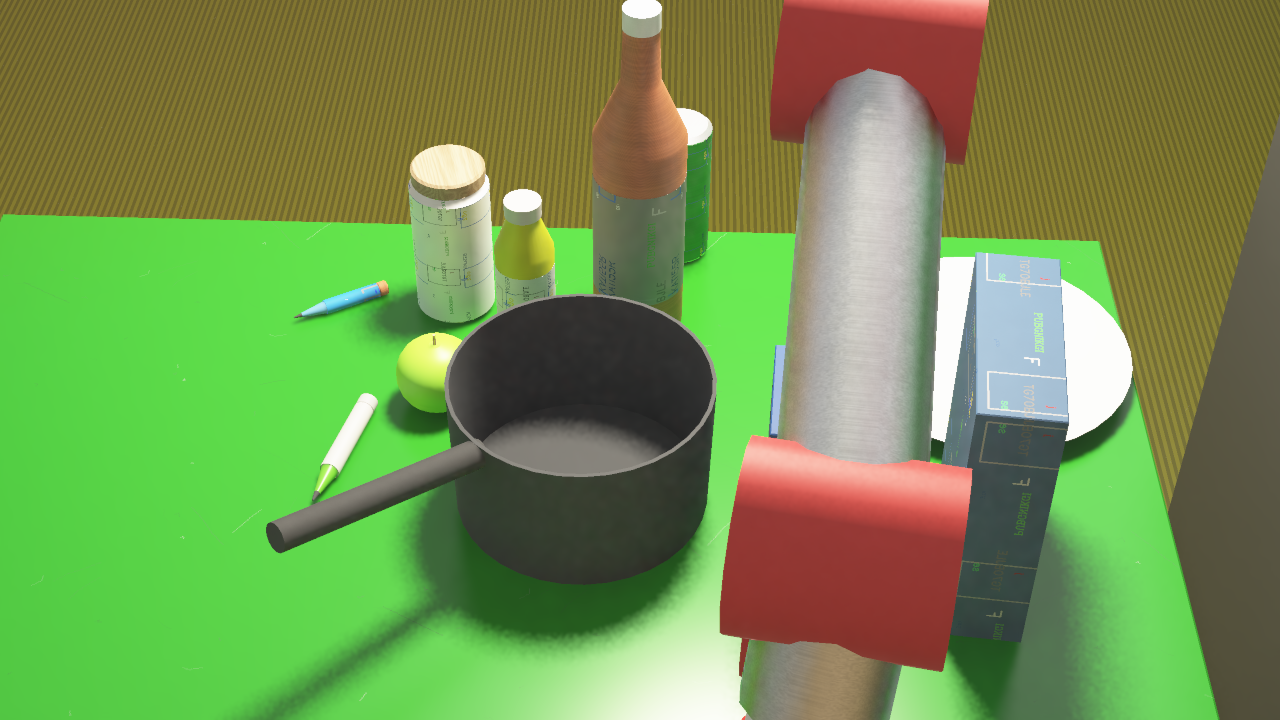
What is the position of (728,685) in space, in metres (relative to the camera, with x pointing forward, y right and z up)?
(1.333, 0.062, -0.228)

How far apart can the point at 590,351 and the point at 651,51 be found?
0.787 feet

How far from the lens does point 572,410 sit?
1536 millimetres

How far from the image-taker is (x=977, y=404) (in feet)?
4.043

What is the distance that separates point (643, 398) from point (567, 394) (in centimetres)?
6.2

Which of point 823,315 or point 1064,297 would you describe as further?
point 1064,297

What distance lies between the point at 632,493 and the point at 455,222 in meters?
0.320

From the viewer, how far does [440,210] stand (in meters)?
1.535

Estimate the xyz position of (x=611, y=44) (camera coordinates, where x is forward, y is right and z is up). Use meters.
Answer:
(3.532, -0.053, 0.585)

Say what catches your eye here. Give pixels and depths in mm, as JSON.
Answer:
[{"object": "jar", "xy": [452, 233], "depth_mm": 1550}, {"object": "marker", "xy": [348, 299], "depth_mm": 1627}]

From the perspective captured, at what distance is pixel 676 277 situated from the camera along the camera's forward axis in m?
1.580

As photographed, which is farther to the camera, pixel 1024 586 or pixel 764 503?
pixel 1024 586

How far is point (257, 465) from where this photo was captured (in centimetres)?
149.1

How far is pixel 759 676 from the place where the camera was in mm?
751

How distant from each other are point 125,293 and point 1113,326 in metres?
0.844

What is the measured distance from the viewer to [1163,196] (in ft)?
10.491

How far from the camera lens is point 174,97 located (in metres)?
3.385

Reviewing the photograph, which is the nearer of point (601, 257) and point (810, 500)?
point (810, 500)
